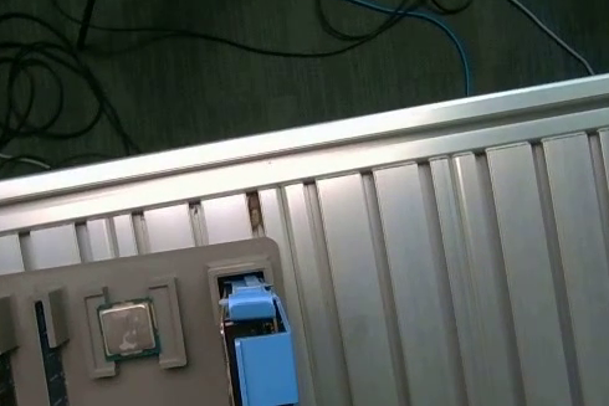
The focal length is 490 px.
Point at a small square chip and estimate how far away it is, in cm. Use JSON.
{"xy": [127, 323], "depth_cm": 31.8}
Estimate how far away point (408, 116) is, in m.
0.335
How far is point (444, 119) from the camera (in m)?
0.334
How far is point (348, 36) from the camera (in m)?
1.166
